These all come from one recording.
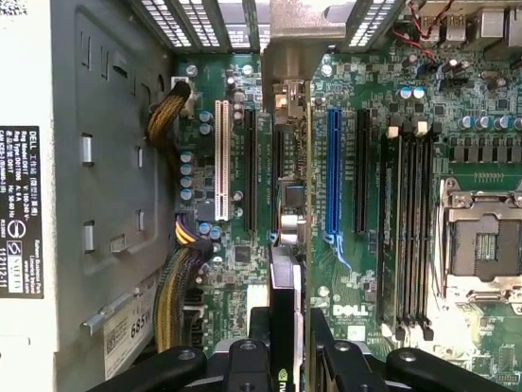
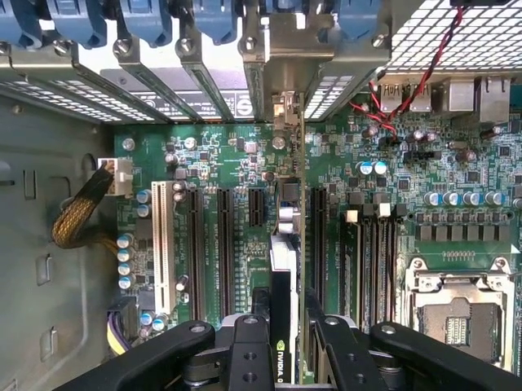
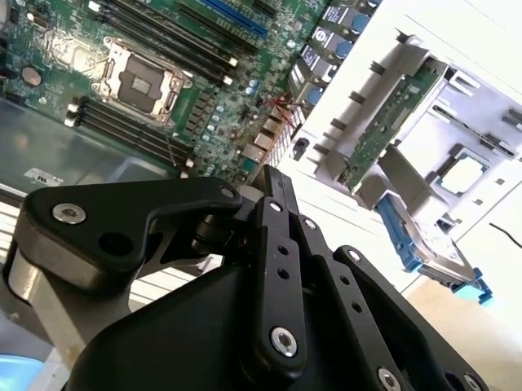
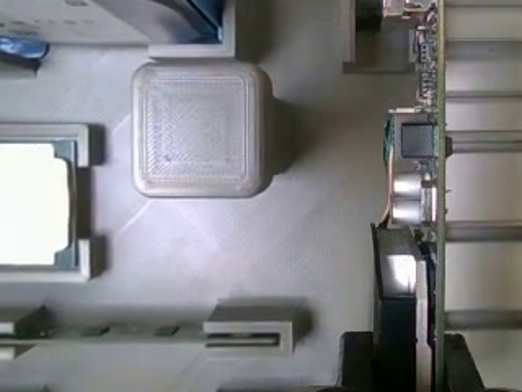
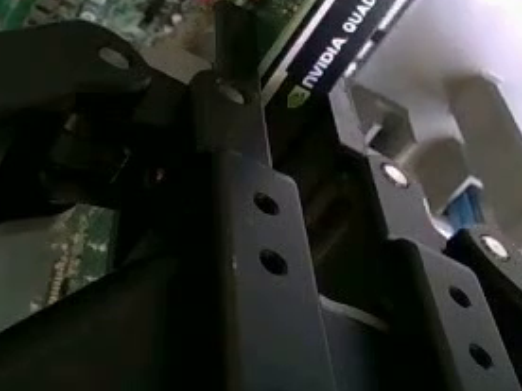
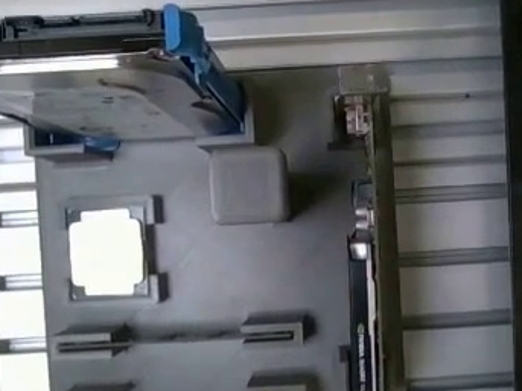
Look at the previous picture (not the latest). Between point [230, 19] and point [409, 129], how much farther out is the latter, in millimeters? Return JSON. {"result_mm": 296}
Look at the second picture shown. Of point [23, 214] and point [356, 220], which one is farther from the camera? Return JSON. {"result": "point [356, 220]"}
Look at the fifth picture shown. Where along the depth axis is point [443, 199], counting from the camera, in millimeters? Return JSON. {"result_mm": 458}
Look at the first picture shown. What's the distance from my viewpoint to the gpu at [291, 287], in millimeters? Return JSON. {"result_mm": 139}
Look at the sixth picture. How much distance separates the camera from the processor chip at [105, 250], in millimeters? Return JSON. {"result_mm": 365}
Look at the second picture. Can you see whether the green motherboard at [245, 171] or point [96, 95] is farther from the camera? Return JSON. {"result": "green motherboard at [245, 171]"}
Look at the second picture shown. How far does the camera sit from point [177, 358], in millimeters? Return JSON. {"result_mm": 92}
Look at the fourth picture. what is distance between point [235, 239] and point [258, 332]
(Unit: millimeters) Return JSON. {"result_mm": 42}
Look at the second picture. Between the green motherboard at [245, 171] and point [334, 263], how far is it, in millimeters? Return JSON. {"result_mm": 85}
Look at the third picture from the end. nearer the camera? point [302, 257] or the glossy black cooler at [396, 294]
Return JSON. {"result": "glossy black cooler at [396, 294]"}
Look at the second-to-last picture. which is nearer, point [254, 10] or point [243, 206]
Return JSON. {"result": "point [243, 206]"}
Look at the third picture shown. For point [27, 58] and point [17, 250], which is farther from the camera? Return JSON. {"result": "point [27, 58]"}
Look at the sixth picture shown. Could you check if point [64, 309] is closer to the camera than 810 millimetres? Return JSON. {"result": true}
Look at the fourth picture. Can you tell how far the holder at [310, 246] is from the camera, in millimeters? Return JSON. {"result_mm": 277}
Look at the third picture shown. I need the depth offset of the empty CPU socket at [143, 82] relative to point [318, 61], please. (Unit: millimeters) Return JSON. {"result_mm": 92}
